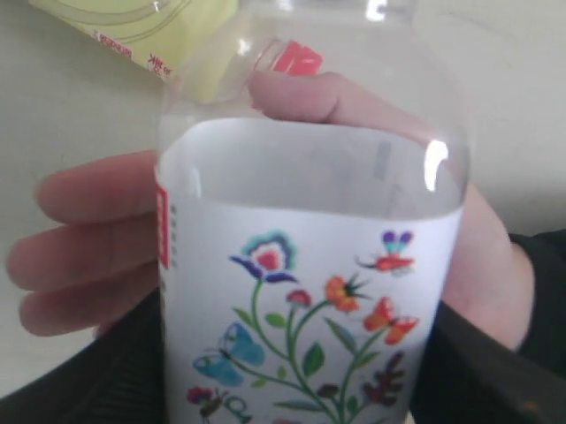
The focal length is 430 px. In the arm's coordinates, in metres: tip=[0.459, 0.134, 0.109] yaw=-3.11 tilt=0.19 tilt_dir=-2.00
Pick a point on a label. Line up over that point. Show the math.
Label: at (309, 291)
Spot straight below the gripper: (260, 210)
Gap right in the picture ≈ -0.002 m
Gap up in the picture ≈ 0.027 m (measured parallel to the ground, though from here the point appears below the landing spot)
Picture right, in the arm's axes = (cos(yaw), sin(yaw)) = (cos(-3.11), sin(-3.11)) = (-1.000, -0.032)
Picture up, in the arm's axes = (-sin(yaw), cos(yaw)) = (0.032, -1.000)
Move = gap right × picture right + gap up × picture up = -0.002 × (-1.000, -0.032) + 0.027 × (0.032, -1.000) = (0.003, -0.027) m
Goal = tip + move = (0.459, 0.134) + (0.003, -0.027) = (0.462, 0.107) m
Distance to move = √(0.003² + (-0.027)²) = 0.027 m
Lined up before moving (within 0.02 m)? 0.027 ≥ 0.02, so no
